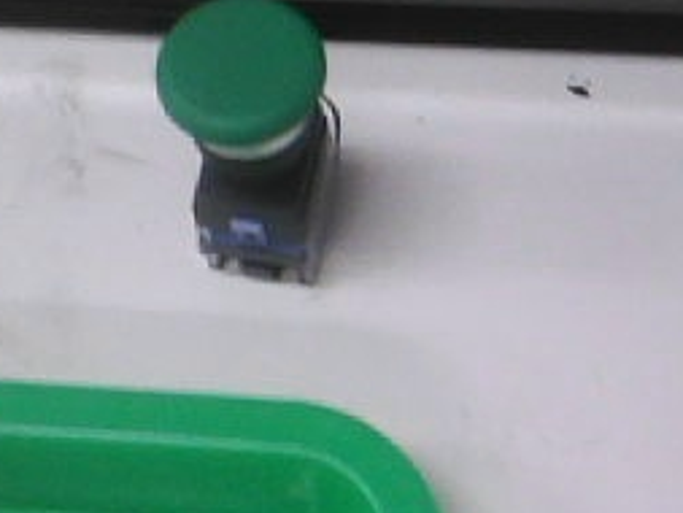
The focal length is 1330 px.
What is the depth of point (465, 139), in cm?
37.4
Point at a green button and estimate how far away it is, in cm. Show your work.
Position in the image: (244, 60)
Opposite edges: (157, 72), (325, 72)
Size in the image = 325 − 157 = 168 px
Physical size ≈ 3.7 cm
Distance = focal length × physical size / size in the image = 1330 × 3.7 / 168 = 29.3 cm
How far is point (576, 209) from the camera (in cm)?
36.3
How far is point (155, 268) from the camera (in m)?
0.357
